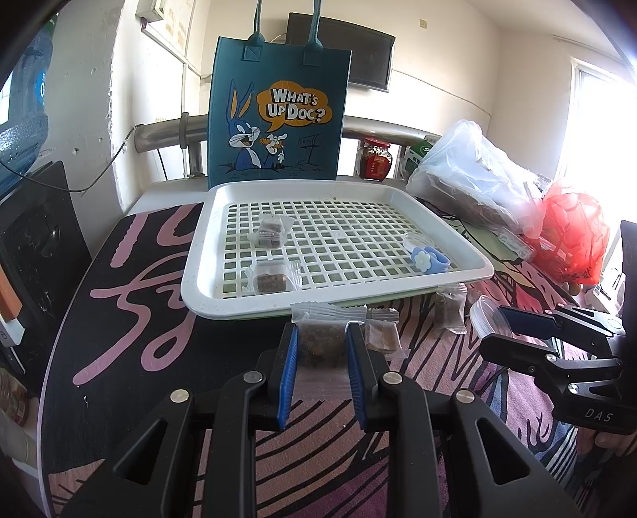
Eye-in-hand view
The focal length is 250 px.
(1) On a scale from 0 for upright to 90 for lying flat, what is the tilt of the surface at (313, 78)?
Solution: around 3 deg
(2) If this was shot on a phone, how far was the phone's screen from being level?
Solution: around 55 deg
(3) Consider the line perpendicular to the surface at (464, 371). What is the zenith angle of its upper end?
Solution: around 0 deg
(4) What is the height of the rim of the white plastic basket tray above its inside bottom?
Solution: around 27 millimeters
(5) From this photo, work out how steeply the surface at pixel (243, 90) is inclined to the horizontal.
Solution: around 87 deg
